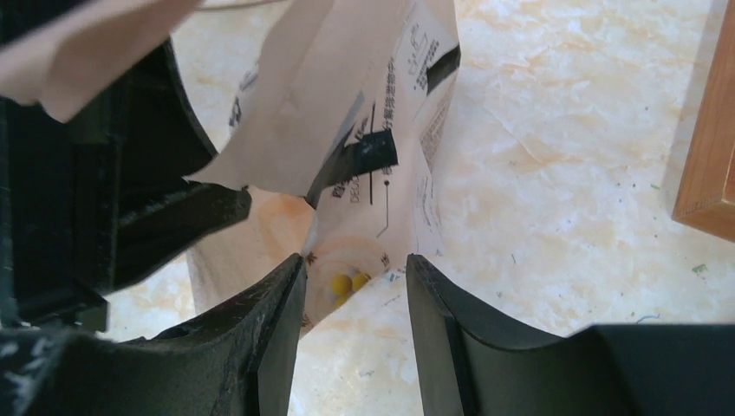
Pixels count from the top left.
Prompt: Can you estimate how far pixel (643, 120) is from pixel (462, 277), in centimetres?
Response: 22 cm

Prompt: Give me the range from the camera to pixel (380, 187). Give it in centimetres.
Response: 17 cm

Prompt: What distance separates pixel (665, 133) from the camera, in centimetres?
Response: 32 cm

